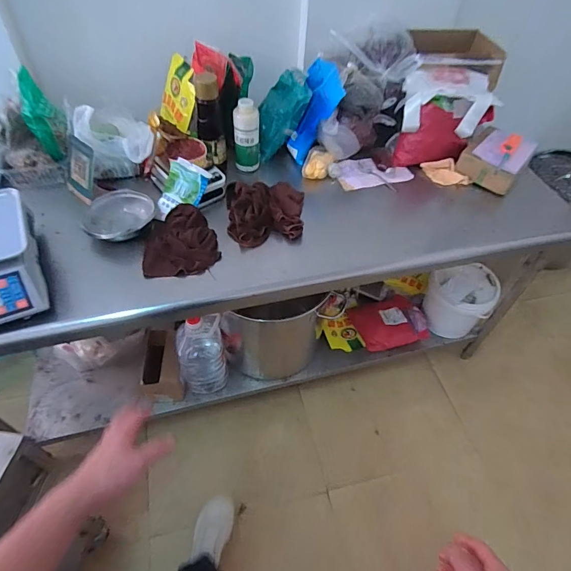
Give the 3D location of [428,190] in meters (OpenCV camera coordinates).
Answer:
(0.430, -0.284, 1.184)

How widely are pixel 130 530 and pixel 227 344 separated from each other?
0.605m

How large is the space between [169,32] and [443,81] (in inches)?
29.91

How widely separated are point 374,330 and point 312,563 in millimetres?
778

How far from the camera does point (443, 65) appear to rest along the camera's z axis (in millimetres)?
1134

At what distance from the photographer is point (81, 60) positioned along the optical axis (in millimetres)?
1064

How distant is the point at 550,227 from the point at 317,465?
3.543 ft

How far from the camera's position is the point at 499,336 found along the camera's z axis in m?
1.732

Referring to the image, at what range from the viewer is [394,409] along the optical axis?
1520mm

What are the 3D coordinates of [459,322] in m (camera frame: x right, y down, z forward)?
(0.621, 0.132, 1.405)

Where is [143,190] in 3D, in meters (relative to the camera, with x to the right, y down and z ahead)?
(-0.389, -0.261, 1.092)

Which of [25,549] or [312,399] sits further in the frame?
[312,399]

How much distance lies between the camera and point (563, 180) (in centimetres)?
178.6

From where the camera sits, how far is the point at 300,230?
995 millimetres

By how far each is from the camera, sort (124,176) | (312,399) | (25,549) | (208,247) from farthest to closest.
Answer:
(312,399) → (124,176) → (208,247) → (25,549)

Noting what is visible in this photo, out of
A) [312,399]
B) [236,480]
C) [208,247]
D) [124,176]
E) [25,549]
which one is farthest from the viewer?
[312,399]

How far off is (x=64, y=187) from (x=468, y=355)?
1.583m

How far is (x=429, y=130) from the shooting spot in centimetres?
112.9

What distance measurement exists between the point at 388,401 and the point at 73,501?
129.9 centimetres

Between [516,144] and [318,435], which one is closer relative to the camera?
[516,144]

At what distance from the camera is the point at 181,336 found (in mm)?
1184

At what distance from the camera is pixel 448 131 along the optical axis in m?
1.120

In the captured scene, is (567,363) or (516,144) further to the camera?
(567,363)
